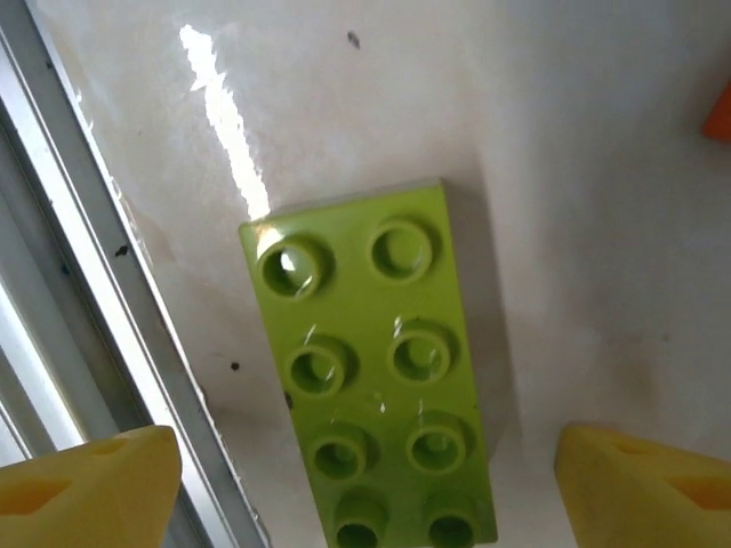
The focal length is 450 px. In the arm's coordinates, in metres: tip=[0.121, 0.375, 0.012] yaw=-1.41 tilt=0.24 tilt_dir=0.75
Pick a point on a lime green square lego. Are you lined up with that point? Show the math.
Lime green square lego: at (356, 284)
Going straight down, the gripper lands at: (368, 448)
Error right in the picture: about 0.000 m
Error up in the picture: about 0.039 m
Picture right, in the arm's axes = (cos(yaw), sin(yaw)) = (cos(-1.41), sin(-1.41)) = (0.160, -0.987)
Picture up, in the arm's axes = (-sin(yaw), cos(yaw)) = (0.987, 0.160)
Move = error right * picture right + error up * picture up = 0.000 * (0.160, -0.987) + 0.039 * (0.987, 0.160) = (0.038, 0.006) m
Goal = tip + move = (0.121, 0.375) + (0.038, 0.006) = (0.159, 0.381) m
Distance to move = sqrt(0.038^2 + 0.006^2) = 0.038 m
Lined up (within 0.02 m)? 0.038 >= 0.02, so no
